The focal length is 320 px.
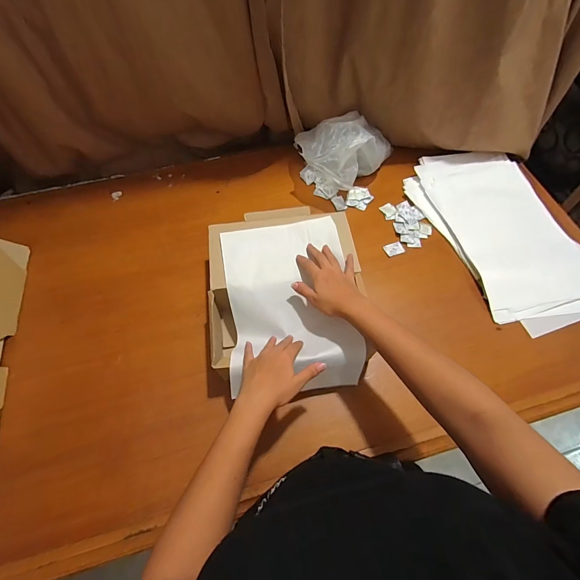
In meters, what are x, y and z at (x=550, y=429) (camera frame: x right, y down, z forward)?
(1.020, 0.546, 1.286)

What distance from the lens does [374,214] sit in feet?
2.49

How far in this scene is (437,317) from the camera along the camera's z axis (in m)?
0.65

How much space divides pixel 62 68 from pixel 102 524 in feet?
2.63

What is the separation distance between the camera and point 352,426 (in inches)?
21.75

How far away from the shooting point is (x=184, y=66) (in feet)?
2.08

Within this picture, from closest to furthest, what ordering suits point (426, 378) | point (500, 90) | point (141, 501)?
point (426, 378), point (141, 501), point (500, 90)

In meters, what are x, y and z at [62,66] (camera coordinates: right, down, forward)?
(-0.429, -0.421, 0.592)

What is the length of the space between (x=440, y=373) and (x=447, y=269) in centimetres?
36.9

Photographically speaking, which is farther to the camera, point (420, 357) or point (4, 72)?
point (4, 72)

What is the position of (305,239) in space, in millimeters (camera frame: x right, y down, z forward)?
(29, -95, 601)

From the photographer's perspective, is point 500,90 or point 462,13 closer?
point 462,13

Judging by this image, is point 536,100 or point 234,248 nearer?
point 234,248

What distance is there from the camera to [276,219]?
24.47 inches

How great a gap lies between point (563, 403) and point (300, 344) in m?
0.48

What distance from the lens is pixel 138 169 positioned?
2.794ft

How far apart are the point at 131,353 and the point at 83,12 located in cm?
57.7

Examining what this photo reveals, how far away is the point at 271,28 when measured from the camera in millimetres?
548

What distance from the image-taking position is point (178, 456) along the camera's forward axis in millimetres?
543

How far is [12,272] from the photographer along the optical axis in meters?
0.67

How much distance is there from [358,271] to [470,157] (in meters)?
0.51

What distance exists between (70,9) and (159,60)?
148mm

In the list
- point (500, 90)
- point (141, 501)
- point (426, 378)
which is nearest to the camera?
point (426, 378)
